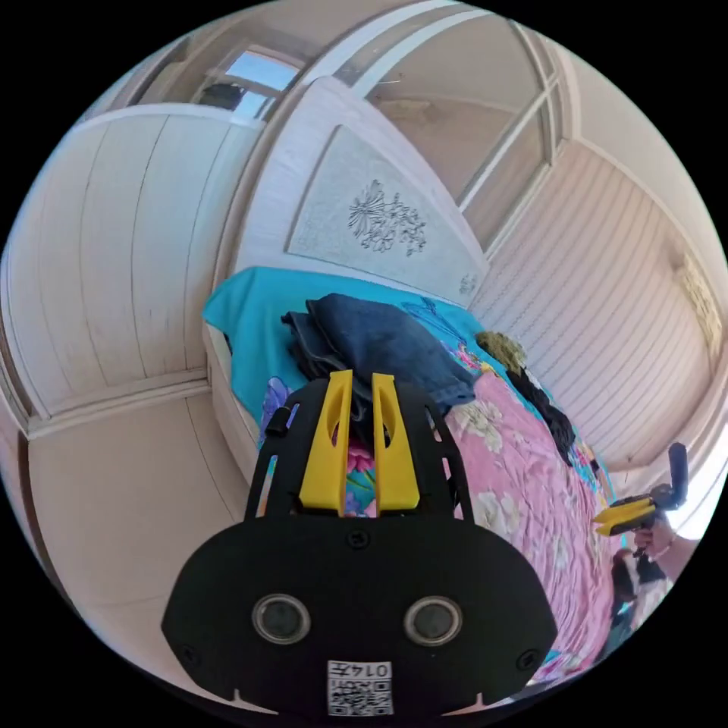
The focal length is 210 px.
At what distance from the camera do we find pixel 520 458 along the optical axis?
0.454 metres

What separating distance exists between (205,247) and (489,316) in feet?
7.330

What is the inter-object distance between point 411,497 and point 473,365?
0.886m

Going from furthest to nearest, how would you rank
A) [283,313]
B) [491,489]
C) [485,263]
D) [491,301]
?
[491,301] → [485,263] → [283,313] → [491,489]

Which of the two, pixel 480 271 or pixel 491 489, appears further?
pixel 480 271

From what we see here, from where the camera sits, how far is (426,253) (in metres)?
0.892

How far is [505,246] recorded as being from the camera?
5.233 ft

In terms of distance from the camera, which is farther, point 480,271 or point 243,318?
point 480,271

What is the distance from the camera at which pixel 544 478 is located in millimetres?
434

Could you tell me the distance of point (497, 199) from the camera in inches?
49.33

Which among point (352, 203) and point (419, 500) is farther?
point (352, 203)

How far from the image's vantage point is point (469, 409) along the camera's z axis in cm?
50.2

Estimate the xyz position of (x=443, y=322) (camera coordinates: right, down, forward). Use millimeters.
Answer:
(392, -256, 1060)

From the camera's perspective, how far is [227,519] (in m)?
0.563

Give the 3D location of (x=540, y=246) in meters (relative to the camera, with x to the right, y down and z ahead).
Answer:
(1.591, -1.160, 1.374)

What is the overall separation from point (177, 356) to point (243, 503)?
0.621 m

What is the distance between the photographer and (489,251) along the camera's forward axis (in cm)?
163.5

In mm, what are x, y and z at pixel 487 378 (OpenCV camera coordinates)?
(468, 25, 764)

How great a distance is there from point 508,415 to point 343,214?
2.628 feet

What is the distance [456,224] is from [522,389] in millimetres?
922

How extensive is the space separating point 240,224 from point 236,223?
55mm

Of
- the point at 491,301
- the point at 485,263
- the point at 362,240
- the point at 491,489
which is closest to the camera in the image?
the point at 491,489

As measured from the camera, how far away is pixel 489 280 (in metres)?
1.806
